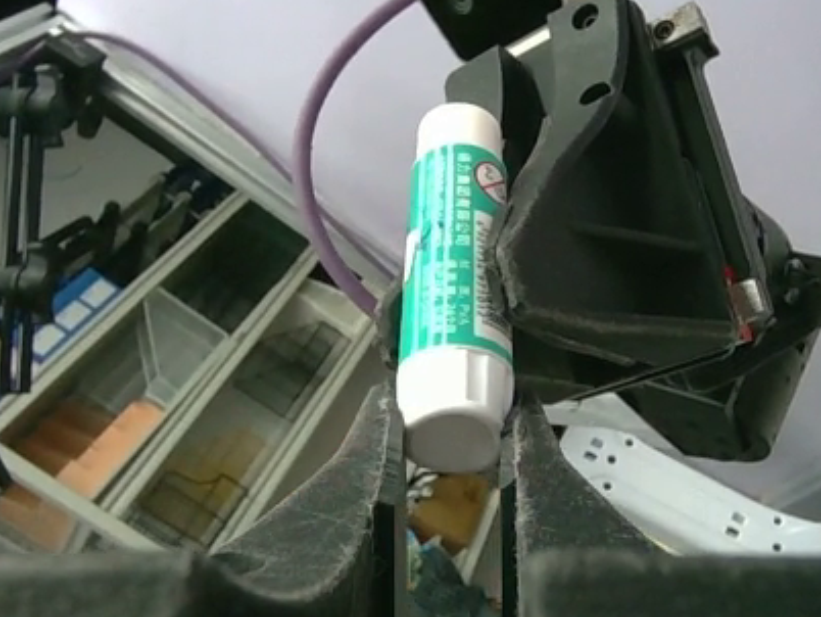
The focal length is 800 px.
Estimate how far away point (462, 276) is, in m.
0.14
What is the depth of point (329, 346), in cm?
236.2
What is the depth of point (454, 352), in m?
0.13
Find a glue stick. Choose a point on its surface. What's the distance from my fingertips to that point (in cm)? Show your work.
Where the fingertips would meet: pixel (471, 403), depth ≈ 14.9 cm
Glue stick: pixel (458, 364), depth ≈ 12.4 cm
Forward = object depth - fingertip depth = 12.4 - 14.9 = -2.5 cm
Right of the fingertips ≈ -0.1 cm
Down from the fingertips ≈ -0.9 cm
Total distance = √(forward² + right² + down²) = √((-2.5)² + (-0.1)² + (-0.9)²) = 2.7 cm
